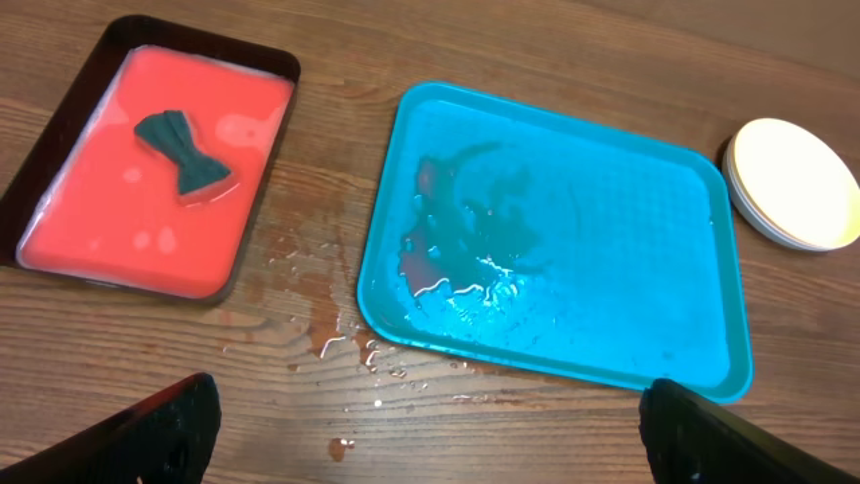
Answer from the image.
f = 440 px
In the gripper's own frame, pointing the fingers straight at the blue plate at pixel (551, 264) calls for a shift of 127mm right and 150mm down.
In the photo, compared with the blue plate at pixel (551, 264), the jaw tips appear lower.
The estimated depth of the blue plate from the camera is 460mm.
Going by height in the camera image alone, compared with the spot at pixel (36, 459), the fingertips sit higher.
